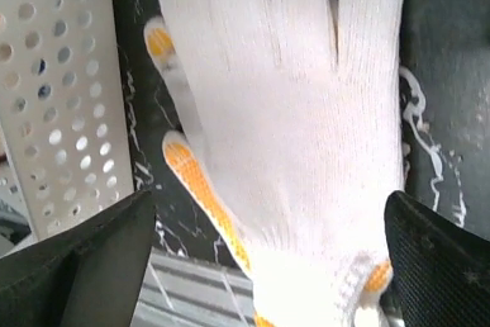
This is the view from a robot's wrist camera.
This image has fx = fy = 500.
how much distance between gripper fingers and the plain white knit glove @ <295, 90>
8.3cm.
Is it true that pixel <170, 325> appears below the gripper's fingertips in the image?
Yes.
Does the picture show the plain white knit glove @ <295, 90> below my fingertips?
No.
